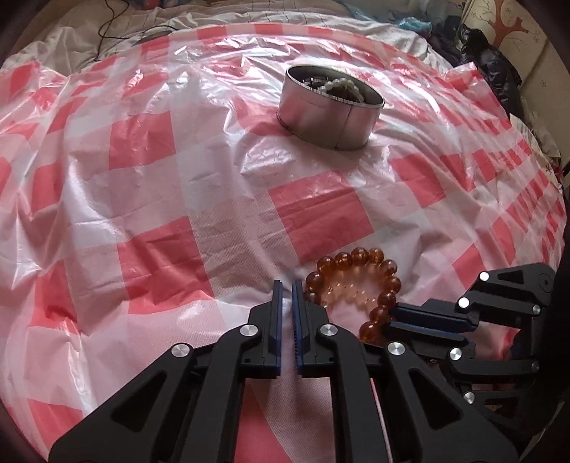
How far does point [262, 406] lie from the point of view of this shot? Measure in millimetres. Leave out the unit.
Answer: 80
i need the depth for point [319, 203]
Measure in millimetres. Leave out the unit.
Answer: 139
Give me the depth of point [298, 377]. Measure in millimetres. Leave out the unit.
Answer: 92
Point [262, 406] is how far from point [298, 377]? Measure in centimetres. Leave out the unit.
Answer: 2.4
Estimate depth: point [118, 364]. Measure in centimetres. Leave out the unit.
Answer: 7.9
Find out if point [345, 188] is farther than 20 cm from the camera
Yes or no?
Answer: No
